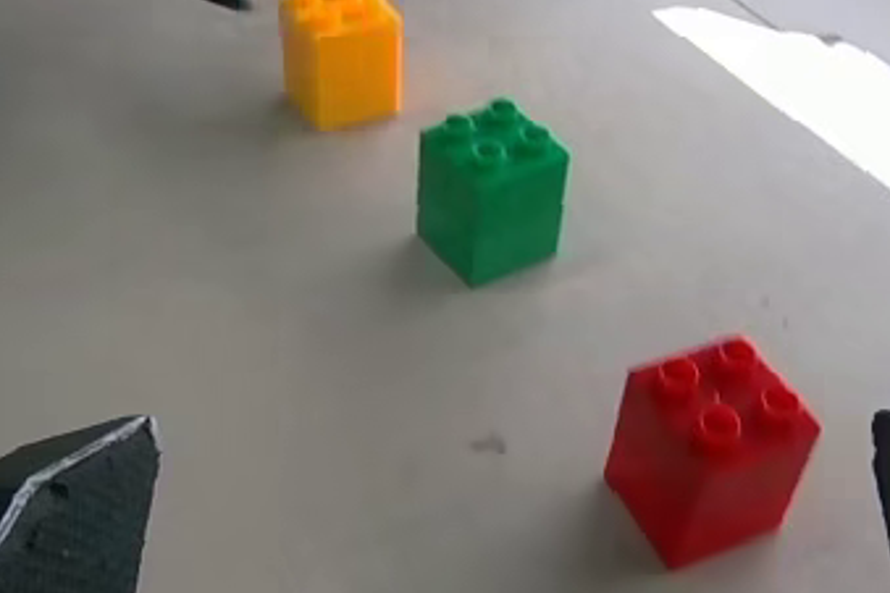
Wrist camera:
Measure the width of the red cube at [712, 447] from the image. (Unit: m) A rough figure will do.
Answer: 0.04 meters
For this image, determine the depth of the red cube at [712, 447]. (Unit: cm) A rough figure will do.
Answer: 20 centimeters
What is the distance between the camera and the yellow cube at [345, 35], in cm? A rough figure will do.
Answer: 32 centimeters
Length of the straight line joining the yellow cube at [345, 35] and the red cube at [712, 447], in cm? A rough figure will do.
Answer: 19 centimeters
